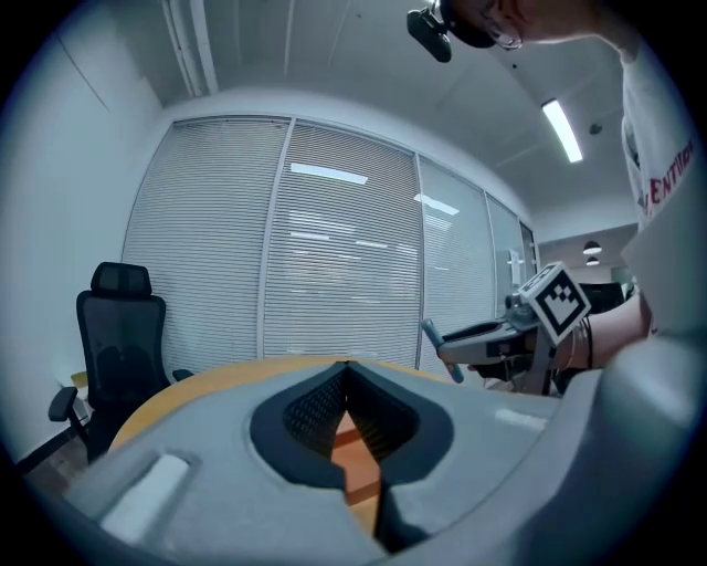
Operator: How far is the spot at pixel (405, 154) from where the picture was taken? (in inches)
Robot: ~49.4 inches
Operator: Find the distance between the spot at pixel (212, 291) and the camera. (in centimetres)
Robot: ~77.7 centimetres
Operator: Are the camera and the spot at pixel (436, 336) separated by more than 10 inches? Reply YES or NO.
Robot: NO
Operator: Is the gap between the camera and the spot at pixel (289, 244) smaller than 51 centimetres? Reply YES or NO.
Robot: NO
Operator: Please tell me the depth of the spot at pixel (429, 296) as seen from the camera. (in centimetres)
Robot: ~120.4 centimetres
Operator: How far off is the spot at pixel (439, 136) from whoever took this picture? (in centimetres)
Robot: ~144.7 centimetres
